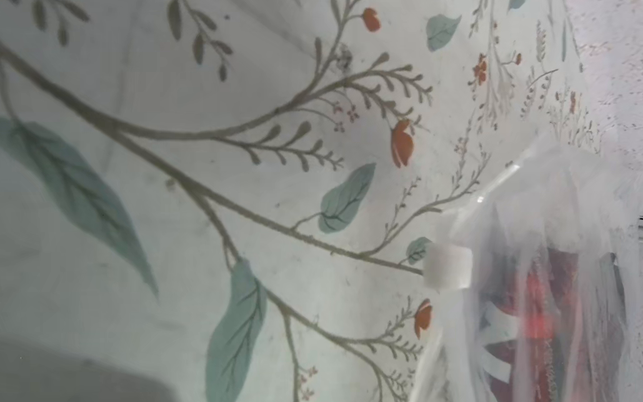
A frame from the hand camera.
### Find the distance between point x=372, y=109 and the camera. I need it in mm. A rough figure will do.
135

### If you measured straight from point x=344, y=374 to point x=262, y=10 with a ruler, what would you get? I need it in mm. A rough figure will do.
104

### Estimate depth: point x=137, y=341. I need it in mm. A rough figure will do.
87

